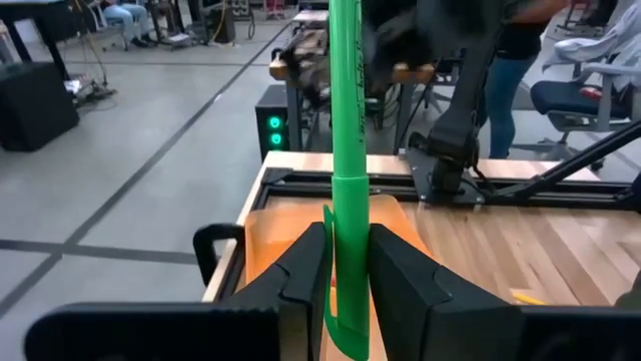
The fingertips will meet the green pen at (x=347, y=150) after a gripper-frame move of 0 centimeters to the left, 3 centimeters up and 0 centimeters back.
